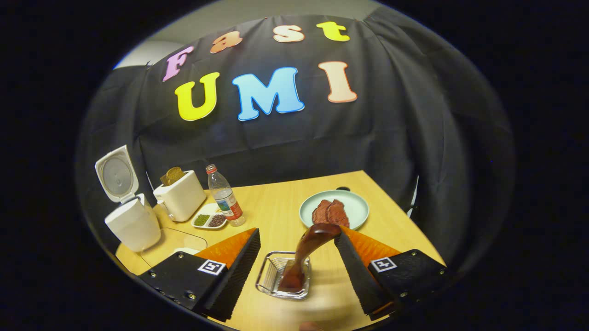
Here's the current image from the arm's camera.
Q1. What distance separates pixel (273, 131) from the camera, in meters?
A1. 0.723 m

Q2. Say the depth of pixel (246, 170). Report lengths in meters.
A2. 0.790 m

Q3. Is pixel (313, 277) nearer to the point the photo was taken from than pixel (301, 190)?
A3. Yes

